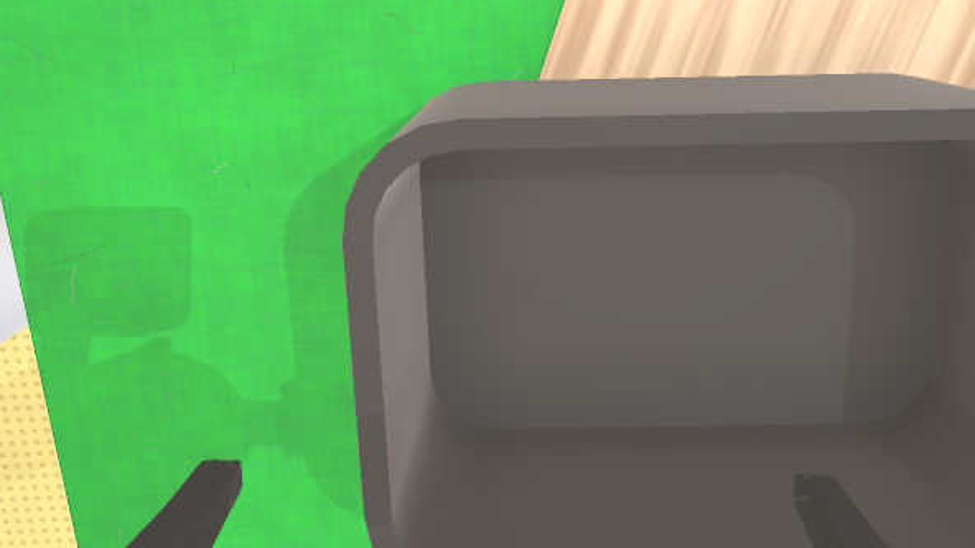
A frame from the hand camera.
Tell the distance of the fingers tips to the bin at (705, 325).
21.2 cm
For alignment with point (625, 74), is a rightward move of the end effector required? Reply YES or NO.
YES
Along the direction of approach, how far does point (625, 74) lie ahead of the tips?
19.4 cm
